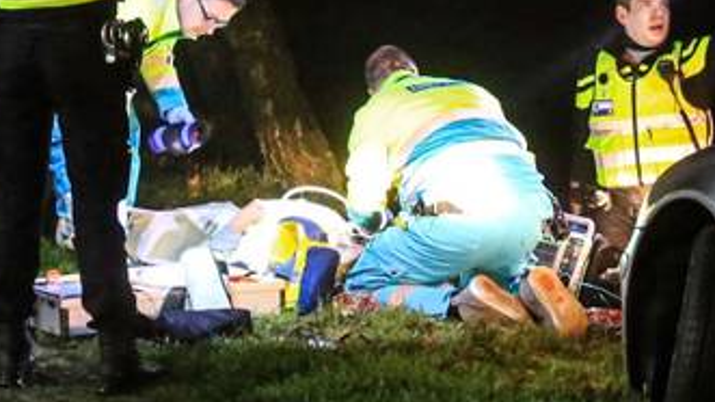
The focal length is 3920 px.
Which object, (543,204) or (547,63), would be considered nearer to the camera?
(543,204)

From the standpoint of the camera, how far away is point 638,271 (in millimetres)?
12200

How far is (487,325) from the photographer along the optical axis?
15.6m

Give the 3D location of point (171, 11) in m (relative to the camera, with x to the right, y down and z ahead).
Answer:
(-0.83, -0.84, 17.52)

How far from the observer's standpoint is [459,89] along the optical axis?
16.9 meters

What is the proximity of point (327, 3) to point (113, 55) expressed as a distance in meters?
34.6

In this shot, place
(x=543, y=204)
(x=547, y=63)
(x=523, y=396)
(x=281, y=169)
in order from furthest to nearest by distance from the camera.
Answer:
(x=547, y=63), (x=281, y=169), (x=543, y=204), (x=523, y=396)

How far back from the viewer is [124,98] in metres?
14.3

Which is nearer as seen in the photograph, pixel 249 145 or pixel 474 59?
pixel 249 145

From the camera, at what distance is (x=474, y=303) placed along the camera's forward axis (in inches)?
624

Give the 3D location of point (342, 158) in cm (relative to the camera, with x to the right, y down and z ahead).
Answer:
(-12, -32, 3018)

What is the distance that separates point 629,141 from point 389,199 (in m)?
1.20

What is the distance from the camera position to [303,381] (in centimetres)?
1345

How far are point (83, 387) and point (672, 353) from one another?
2.84m

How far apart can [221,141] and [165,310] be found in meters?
10.5

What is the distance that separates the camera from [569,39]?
4469cm

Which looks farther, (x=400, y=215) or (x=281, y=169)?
(x=281, y=169)

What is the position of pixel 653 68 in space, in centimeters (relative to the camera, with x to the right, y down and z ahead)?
(131, -59, 1738)

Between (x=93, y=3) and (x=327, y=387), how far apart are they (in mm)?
1635

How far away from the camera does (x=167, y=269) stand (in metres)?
17.4

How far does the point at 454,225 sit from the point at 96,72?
293 cm

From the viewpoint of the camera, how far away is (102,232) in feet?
46.0

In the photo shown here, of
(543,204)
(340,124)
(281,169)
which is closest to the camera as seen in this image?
(543,204)
